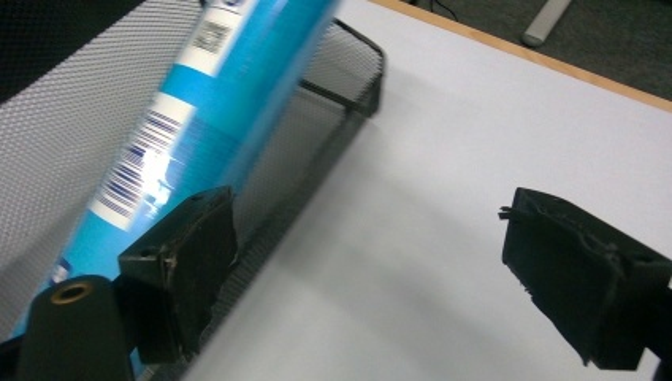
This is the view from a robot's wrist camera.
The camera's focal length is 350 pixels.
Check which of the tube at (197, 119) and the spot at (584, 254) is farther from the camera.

the tube at (197, 119)

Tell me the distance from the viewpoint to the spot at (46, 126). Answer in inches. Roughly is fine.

approximately 10 inches

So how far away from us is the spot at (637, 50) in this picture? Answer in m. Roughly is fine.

approximately 1.15 meters

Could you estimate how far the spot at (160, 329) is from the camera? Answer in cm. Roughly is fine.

approximately 7 centimeters

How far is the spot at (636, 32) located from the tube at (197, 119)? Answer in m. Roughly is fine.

approximately 1.59 meters

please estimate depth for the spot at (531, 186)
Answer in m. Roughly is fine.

approximately 0.26 meters

